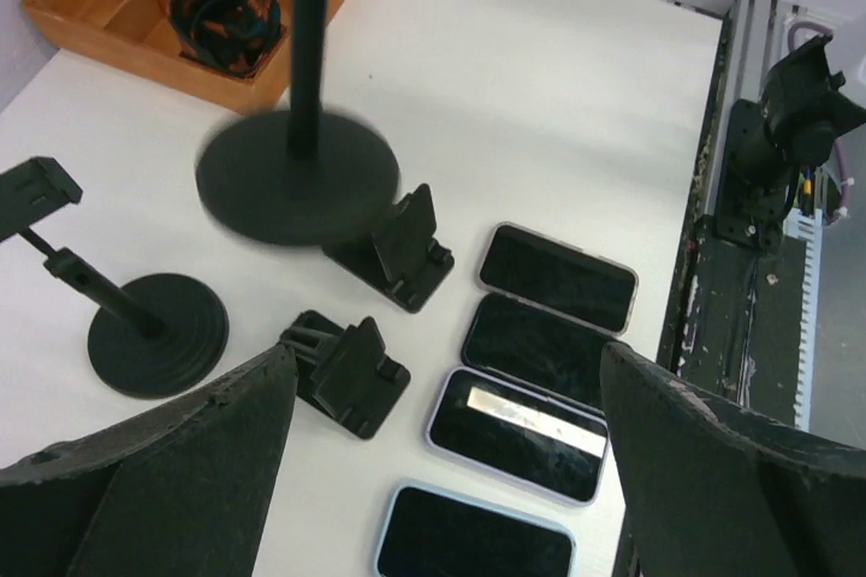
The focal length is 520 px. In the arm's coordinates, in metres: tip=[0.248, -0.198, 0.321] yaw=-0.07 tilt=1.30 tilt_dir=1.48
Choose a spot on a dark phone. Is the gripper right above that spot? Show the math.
Dark phone: pixel (539, 271)
Going straight down, the gripper lands at: (431, 464)
Error right in the image ~ 0.103 m
Error up in the image ~ 0.177 m
Image right, in the arm's axes = (cos(yaw), sin(yaw)) = (cos(-0.07), sin(-0.07)) = (0.998, -0.070)
Image up, in the arm's axes = (-sin(yaw), cos(yaw)) = (0.070, 0.998)
Move = error right * image right + error up * image up = 0.103 * (0.998, -0.070) + 0.177 * (0.070, 0.998) = (0.115, 0.169) m
Target = tip + move = (0.248, -0.198) + (0.115, 0.169) = (0.363, -0.029) m
Distance to move = sqrt(0.115**2 + 0.169**2) = 0.204 m
Lined up (within 0.02 m)? 0.204 >= 0.02, so no
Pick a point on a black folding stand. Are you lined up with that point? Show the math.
Black folding stand: pixel (159, 325)
Going straight down, the gripper lands at: (431, 464)
Error right in the image ~ -0.229 m
Error up in the image ~ 0.109 m
Image right, in the arm's axes = (cos(yaw), sin(yaw)) = (cos(-0.07), sin(-0.07)) = (0.998, -0.070)
Image up, in the arm's axes = (-sin(yaw), cos(yaw)) = (0.070, 0.998)
Move = error right * image right + error up * image up = -0.229 * (0.998, -0.070) + 0.109 * (0.070, 0.998) = (-0.221, 0.125) m
Target = tip + move = (0.248, -0.198) + (-0.221, 0.125) = (0.027, -0.073) m
Distance to move = sqrt((-0.221)**2 + 0.125**2) = 0.254 m
Lined up (within 0.02 m)? 0.254 >= 0.02, so no
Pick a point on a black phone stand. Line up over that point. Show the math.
Black phone stand: pixel (354, 381)
Going straight down, the gripper lands at: (431, 464)
Error right in the image ~ -0.059 m
Error up in the image ~ 0.055 m
Image right, in the arm's axes = (cos(yaw), sin(yaw)) = (cos(-0.07), sin(-0.07)) = (0.998, -0.070)
Image up, in the arm's axes = (-sin(yaw), cos(yaw)) = (0.070, 0.998)
Move = error right * image right + error up * image up = -0.059 * (0.998, -0.070) + 0.055 * (0.070, 0.998) = (-0.055, 0.059) m
Target = tip + move = (0.248, -0.198) + (-0.055, 0.059) = (0.193, -0.139) m
Distance to move = sqrt((-0.055)**2 + 0.059**2) = 0.081 m
Lined up to begin with (within 0.02 m)? 0.081 >= 0.02, so no
